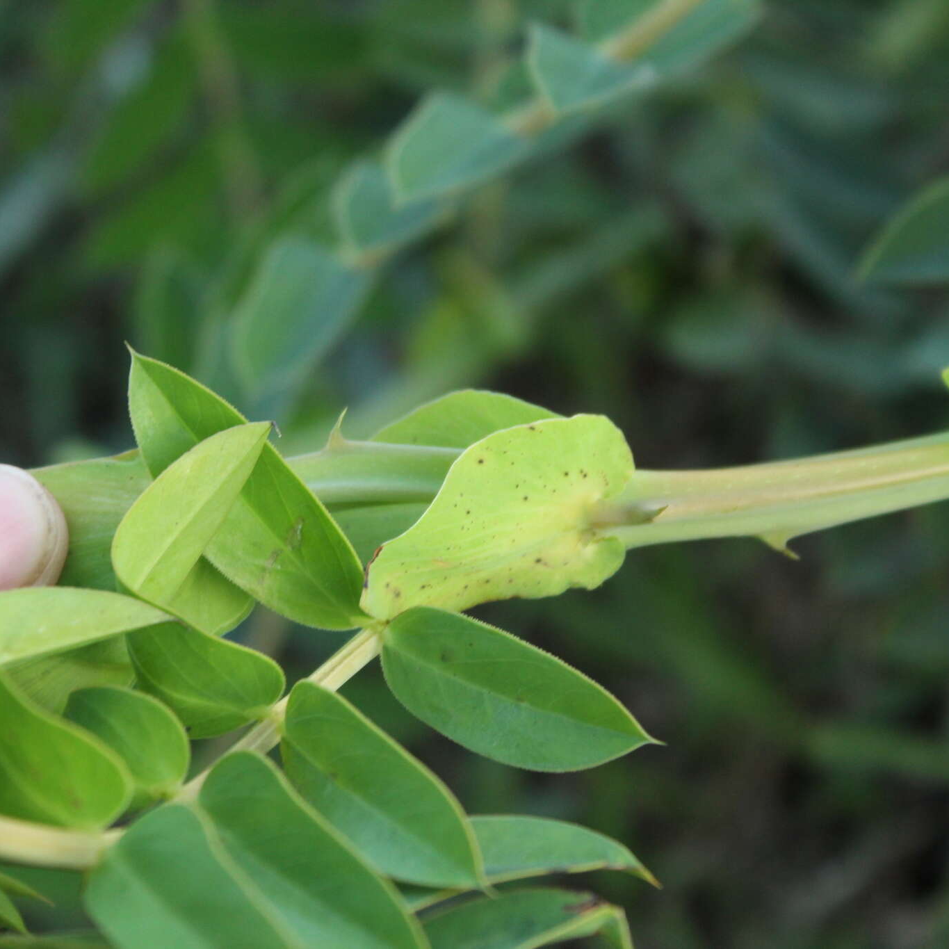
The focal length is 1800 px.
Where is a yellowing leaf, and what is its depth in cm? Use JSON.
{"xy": [510, 521], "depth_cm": 25.0}
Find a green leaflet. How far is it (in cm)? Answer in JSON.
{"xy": [1, 715], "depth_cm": 22.4}
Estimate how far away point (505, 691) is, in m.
0.25
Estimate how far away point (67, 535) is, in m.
0.27
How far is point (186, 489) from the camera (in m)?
0.24
